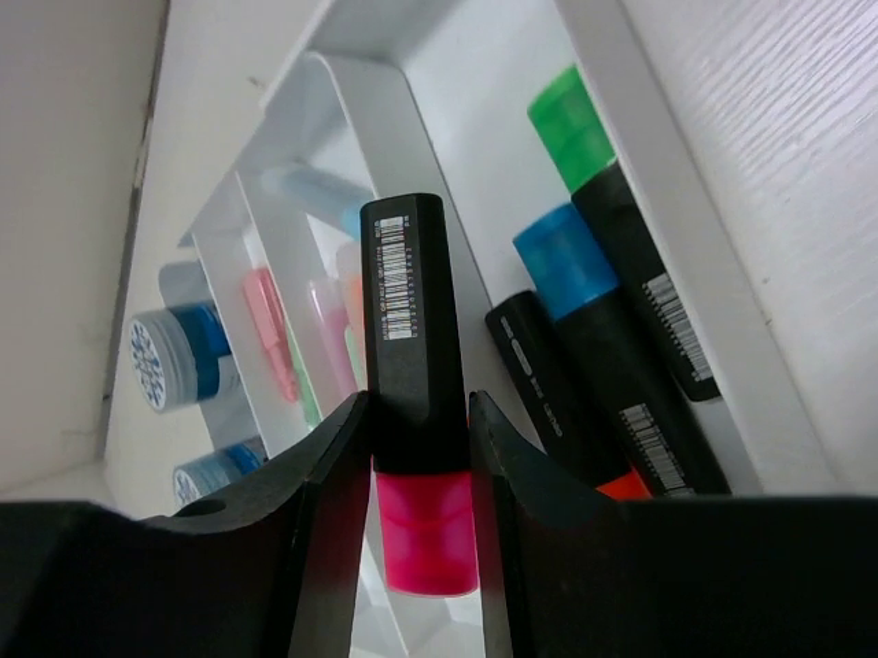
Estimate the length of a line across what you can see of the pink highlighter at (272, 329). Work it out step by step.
True size ≈ 8.4 cm
Endpoints: (252, 270), (296, 400)
Size in the image = sqrt((296 - 252)^2 + (400 - 270)^2) = 137 px
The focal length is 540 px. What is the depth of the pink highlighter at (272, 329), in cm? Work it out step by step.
Depth = focal length * true size / size in the image = 540 * 8.4 / 137 = 33.1 cm
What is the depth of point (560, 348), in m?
0.188
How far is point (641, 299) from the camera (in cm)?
16.1
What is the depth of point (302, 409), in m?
0.341
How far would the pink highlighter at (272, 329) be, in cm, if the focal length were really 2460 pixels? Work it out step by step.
Depth = focal length * true size / size in the image = 2460 * 8.4 / 137 = 150.8 cm
